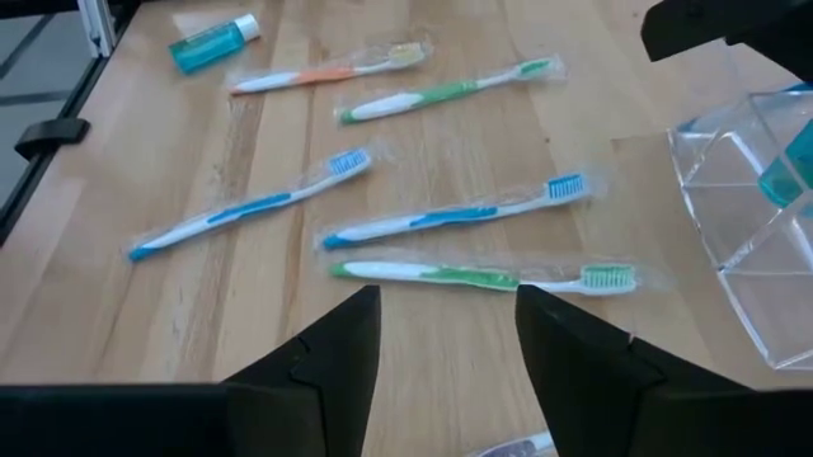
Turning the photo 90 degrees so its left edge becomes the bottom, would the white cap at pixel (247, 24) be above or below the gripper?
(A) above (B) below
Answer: (B) below
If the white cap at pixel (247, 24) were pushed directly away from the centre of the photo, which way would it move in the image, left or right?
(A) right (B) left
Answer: (B) left
